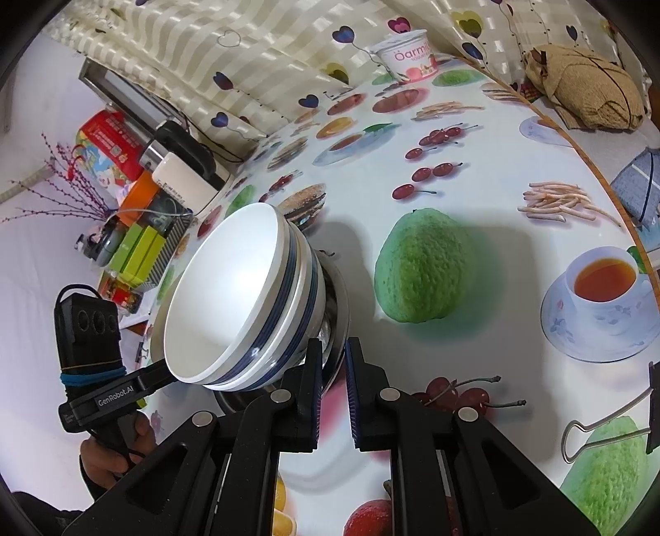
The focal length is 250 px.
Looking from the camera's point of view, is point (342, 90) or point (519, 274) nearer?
point (519, 274)

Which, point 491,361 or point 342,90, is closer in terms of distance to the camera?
point 491,361

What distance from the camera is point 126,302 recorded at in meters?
0.587

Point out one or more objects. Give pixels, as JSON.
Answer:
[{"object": "pale wall", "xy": [33, 136]}]

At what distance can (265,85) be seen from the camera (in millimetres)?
462

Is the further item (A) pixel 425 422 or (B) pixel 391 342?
(B) pixel 391 342

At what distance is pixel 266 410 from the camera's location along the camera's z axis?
71 mm

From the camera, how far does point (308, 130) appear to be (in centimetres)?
45.3

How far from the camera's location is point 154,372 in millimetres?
136

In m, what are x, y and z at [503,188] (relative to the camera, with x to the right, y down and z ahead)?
(0.129, -0.069, 0.148)

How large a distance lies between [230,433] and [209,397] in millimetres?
202

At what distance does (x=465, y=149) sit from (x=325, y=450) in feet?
0.874

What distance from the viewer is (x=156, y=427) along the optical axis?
0.264 meters

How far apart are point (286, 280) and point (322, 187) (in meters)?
0.212

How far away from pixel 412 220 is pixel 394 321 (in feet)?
0.269

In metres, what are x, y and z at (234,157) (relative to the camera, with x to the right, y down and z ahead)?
(-0.283, -0.363, 0.649)

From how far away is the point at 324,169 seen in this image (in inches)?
12.30

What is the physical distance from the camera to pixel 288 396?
78mm
